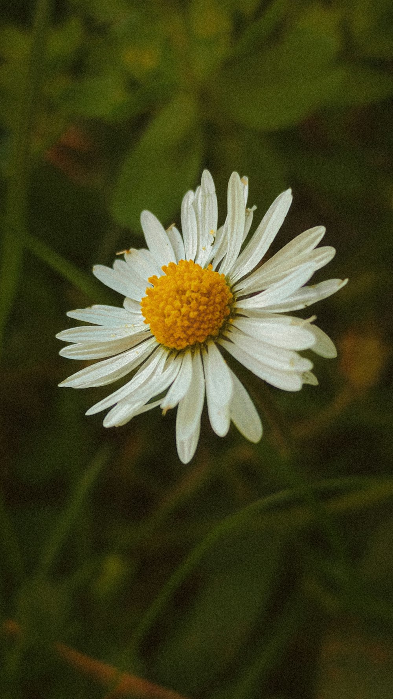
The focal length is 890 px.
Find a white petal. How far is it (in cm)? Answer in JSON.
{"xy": [234, 222], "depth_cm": 7.0}
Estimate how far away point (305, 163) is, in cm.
10.1
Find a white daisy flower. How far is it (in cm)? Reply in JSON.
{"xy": [203, 317], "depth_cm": 6.7}
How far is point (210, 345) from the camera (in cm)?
6.8
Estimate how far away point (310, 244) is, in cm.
6.5
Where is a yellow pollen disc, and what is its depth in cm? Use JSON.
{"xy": [186, 304], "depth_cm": 6.8}
